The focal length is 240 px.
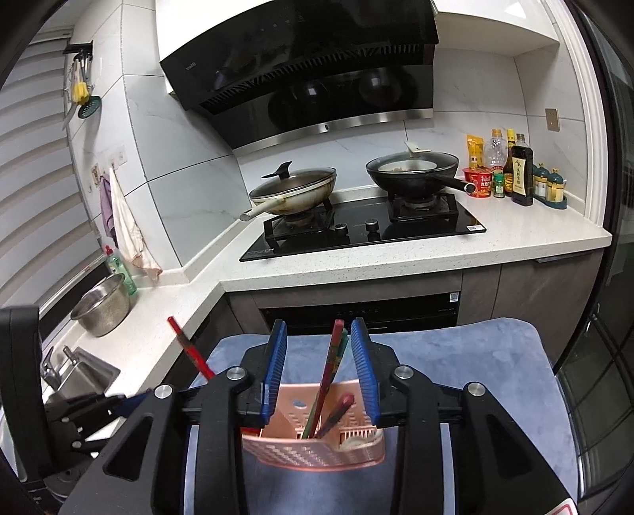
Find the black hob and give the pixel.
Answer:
[365,232]

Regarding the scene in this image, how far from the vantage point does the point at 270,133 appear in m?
0.914

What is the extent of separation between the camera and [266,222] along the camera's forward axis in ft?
2.756

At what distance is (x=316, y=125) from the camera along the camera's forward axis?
87.6cm

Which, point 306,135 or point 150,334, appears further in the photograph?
point 306,135

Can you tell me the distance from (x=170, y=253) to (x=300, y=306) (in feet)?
1.488

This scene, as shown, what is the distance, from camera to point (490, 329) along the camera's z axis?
0.370m

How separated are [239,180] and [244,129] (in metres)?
0.274

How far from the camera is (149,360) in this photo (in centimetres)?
43.1

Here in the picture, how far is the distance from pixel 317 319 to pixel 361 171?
675 millimetres

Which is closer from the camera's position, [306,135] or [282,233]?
[282,233]

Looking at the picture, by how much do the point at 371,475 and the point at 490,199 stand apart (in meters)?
0.962

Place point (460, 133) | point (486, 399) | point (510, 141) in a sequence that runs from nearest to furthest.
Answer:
point (486, 399), point (510, 141), point (460, 133)

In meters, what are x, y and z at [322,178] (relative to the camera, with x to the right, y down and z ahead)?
(0.014, -0.288, 0.764)

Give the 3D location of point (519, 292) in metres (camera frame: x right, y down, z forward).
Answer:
(0.588, 0.076, 0.537)

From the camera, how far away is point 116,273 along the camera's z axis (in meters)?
0.727

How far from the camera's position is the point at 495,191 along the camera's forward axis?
0.765 m

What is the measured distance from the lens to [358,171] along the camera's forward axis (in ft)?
3.332
